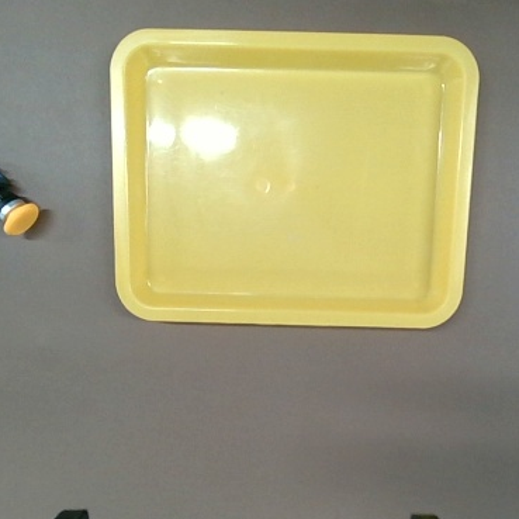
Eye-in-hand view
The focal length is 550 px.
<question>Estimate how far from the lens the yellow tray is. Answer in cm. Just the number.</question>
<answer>52.9</answer>
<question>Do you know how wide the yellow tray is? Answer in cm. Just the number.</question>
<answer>33.4</answer>
